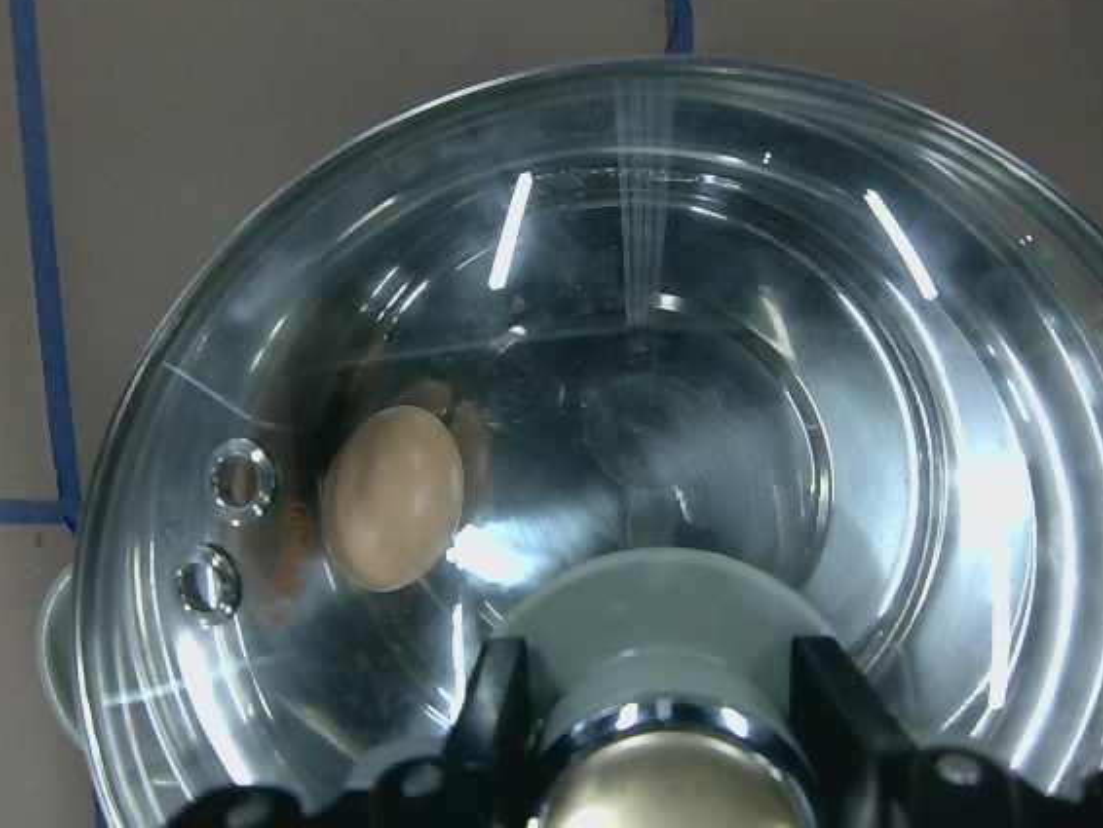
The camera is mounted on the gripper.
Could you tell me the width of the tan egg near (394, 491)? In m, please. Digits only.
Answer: 0.043
